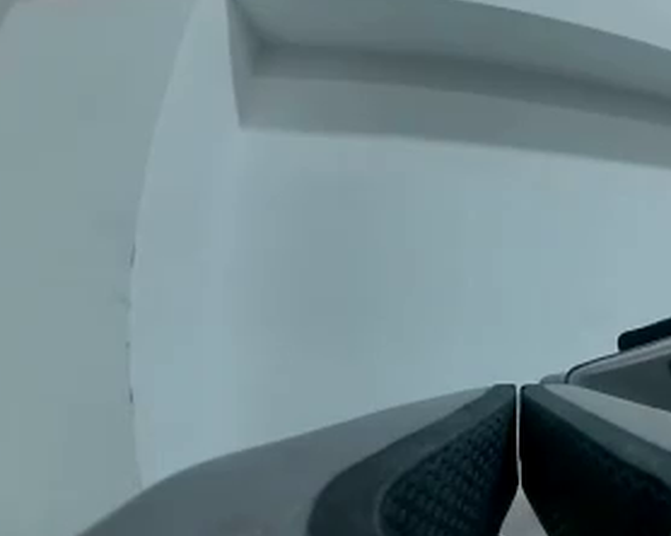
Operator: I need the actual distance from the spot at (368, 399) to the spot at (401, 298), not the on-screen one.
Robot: 154 millimetres
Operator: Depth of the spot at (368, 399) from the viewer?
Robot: 539 millimetres
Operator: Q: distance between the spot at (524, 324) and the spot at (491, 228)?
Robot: 159 millimetres
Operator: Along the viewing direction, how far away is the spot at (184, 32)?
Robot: 403 millimetres
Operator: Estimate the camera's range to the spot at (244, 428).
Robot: 569 millimetres
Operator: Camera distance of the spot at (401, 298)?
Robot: 534 millimetres
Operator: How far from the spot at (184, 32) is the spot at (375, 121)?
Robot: 288 millimetres
